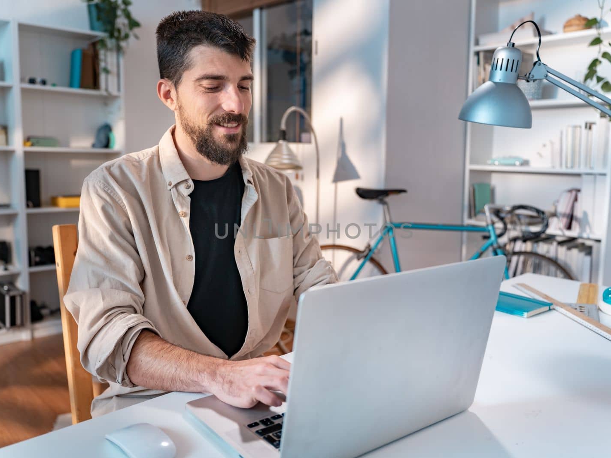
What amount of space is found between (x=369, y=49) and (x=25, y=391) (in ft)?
8.77

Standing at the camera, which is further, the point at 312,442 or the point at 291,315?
the point at 291,315

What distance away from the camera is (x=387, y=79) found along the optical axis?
313 centimetres

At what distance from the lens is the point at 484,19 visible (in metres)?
3.62

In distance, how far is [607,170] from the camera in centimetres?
300

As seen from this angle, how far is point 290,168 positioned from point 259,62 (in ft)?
4.43

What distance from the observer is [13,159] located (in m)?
3.58

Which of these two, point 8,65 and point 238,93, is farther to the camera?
point 8,65

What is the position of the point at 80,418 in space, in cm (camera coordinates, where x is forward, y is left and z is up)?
(121, 50, -42)

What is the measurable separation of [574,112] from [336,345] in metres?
3.33

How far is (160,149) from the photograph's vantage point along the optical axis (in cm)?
143

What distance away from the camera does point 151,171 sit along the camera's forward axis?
4.53ft

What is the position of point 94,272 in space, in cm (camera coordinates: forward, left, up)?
(115, 45, -9)

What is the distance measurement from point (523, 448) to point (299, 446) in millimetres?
364

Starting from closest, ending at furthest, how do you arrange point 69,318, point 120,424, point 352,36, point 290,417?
point 290,417
point 120,424
point 69,318
point 352,36

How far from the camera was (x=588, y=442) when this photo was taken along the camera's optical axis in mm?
830

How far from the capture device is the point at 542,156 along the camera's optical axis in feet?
11.6

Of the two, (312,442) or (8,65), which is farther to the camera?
(8,65)

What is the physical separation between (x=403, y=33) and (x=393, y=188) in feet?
2.98

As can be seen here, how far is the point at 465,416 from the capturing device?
91 centimetres

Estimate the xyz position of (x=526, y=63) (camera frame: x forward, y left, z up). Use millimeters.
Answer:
(3288, -1347, 1009)

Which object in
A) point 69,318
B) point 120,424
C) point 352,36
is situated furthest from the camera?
point 352,36

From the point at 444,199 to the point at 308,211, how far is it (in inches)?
35.8
